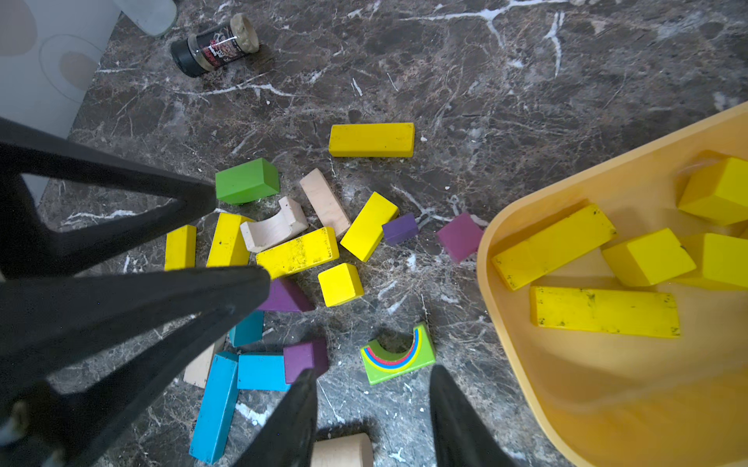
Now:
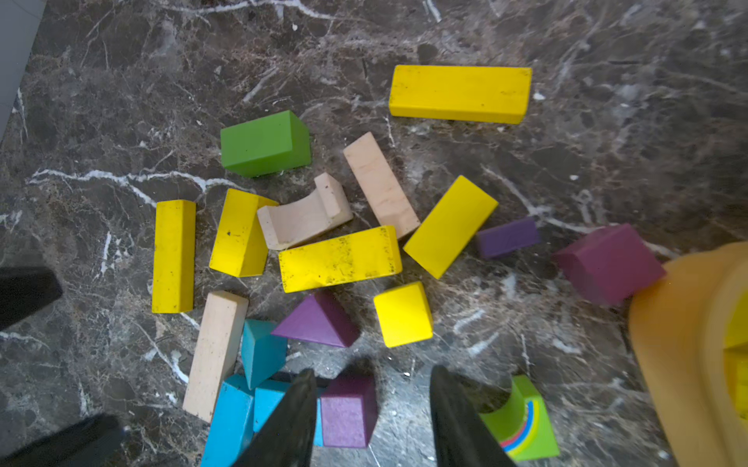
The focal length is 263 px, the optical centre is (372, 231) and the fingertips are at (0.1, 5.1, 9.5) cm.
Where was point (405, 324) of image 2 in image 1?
[338, 289]
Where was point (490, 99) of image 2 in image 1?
[390, 143]
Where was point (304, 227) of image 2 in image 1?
[274, 235]
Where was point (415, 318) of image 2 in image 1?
[344, 285]
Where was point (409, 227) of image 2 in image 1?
[343, 228]
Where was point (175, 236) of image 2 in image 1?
[181, 252]
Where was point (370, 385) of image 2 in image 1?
[321, 343]
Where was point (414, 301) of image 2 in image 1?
[343, 274]
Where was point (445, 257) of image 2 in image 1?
[367, 246]
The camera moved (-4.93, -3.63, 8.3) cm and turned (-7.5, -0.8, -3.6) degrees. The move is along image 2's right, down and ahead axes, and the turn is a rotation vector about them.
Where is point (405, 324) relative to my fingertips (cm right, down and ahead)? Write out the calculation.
In image 1: (338, 289)
Lens distortion: small
Without the rotation = (338, 289) rotated by (7.5, 0.8, 3.6) degrees = (340, 252)
Shift in y = 252 - 324 = -72 px
Pixels from centre = 252 - 231 = 21 px
Depth = (focal length × move down - pixels from centre × move ahead) / shift = (263 × (-3.63) - 21 × 8.3) / (-72) = (-954.69 - 174.3) / (-72) = -1128.99 / (-72) = 15.7 cm
Right of the camera ≈ 2.0 cm
Down from the camera ≈ 5.2 cm
From the fingertips = (right, down, depth) - fingertips = (2.0, 5.2, 15.7) - (0.1, 5.1, 9.5) = (1.9, 0.1, 6.2) cm
Would closing now pinch that exact spot? no
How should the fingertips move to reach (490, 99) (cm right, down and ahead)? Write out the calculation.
In image 1: (390, 143)
Lens distortion: small
Without the rotation = (390, 143) rotated by (7.5, 0.8, 3.6) degrees = (402, 104)
Shift in x = 402 - 490 = -88 px
Pixels from centre = 402 - 372 = 30 px
Depth = (focal length × move right - pixels from centre × move ahead) / shift = (263 × (-4.93) - 30 × 8.3) / (-88) = (-1296.59 - 249) / (-88) = -1545.59 / (-88) = 17.6 cm
Right of the camera ≈ 8.0 cm
Down from the camera ≈ -8.3 cm
From the fingertips = (right, down, depth) - fingertips = (8.0, -8.3, 17.6) - (0.1, 5.1, 9.5) = (7.9, -13.4, 8.1) cm
Would closing now pinch that exact spot? no
